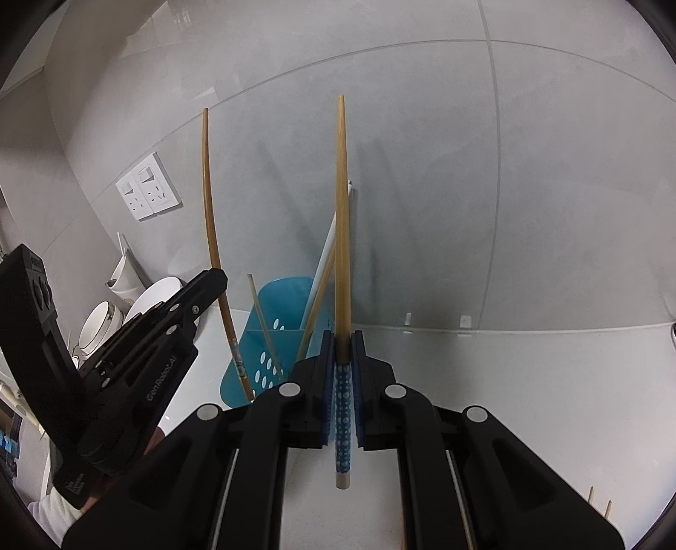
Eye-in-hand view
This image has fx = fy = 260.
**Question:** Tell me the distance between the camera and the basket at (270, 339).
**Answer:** 26.5 cm

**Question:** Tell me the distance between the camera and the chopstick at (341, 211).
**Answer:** 13.4 cm

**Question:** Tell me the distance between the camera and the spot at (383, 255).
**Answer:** 28.1 cm

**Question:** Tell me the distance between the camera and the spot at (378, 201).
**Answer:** 23.5 cm

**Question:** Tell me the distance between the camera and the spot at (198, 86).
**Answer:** 18.7 cm

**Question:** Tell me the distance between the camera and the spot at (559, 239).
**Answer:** 18.9 cm

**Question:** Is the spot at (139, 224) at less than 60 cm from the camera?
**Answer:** yes

